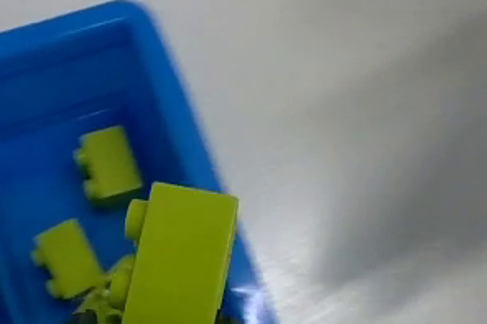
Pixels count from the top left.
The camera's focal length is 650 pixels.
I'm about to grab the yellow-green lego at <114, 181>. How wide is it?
Roughly 2.4 cm.
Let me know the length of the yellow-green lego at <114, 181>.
I'd guess 3.5 cm.
